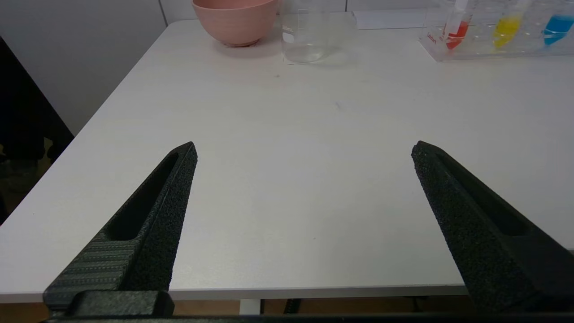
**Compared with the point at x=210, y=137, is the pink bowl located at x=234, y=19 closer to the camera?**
no

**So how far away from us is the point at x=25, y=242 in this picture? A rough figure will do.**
The camera is separated from the point at x=25, y=242 by 25 centimetres.

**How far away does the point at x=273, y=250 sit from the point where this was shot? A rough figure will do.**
The depth of the point at x=273, y=250 is 23 centimetres.

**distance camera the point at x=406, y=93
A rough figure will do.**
The distance from the camera to the point at x=406, y=93 is 37 centimetres.

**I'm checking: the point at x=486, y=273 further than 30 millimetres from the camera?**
yes

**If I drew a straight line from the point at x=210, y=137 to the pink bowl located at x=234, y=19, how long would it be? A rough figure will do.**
The vector from the point at x=210, y=137 to the pink bowl located at x=234, y=19 has a length of 23 centimetres.

